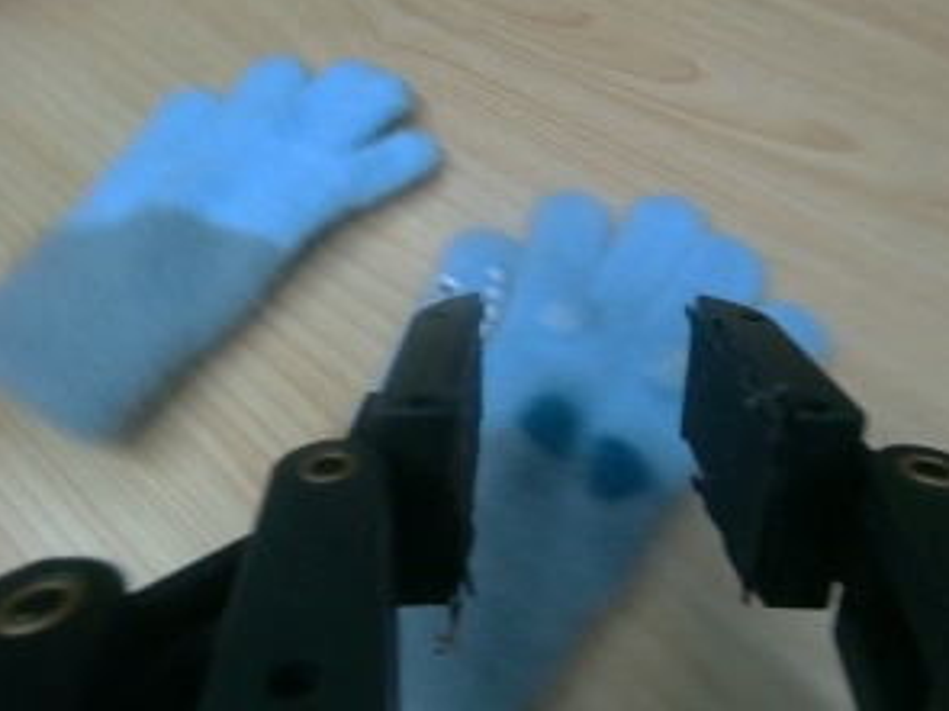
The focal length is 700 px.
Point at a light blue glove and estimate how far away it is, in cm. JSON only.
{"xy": [249, 165], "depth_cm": 18.6}
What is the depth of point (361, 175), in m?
0.186
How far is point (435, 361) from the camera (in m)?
0.084
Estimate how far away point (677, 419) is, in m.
0.154
